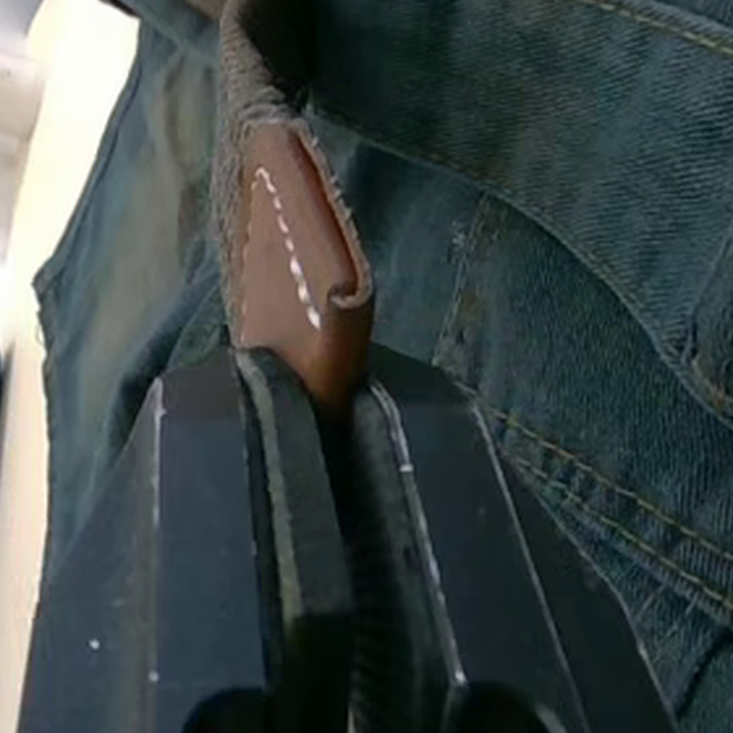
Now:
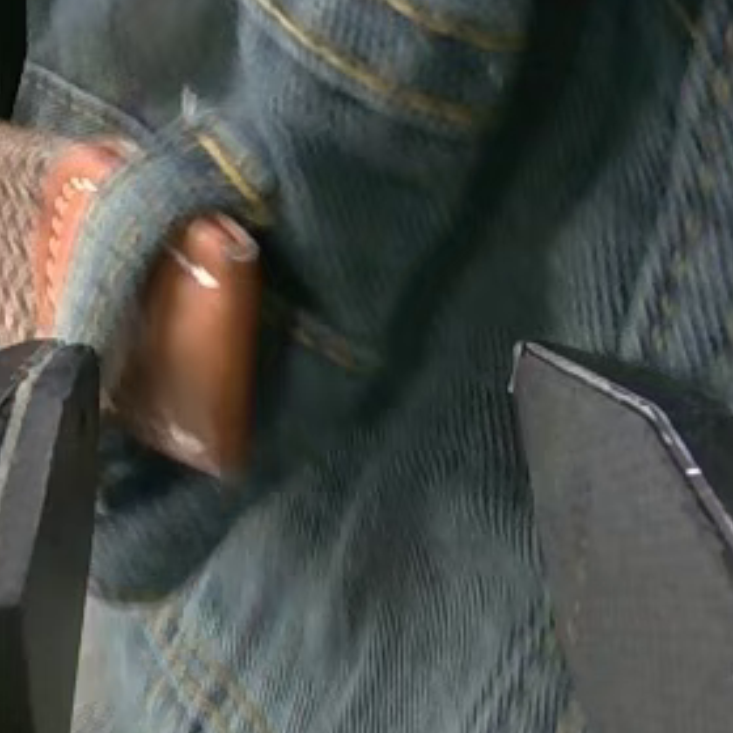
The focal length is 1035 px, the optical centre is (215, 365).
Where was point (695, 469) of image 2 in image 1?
on the gripper
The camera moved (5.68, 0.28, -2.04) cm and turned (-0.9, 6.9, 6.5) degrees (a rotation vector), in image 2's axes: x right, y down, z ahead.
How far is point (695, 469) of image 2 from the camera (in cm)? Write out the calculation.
In image 1: it moves with the camera, so can't triangulate
Depth ~ 7.4 cm
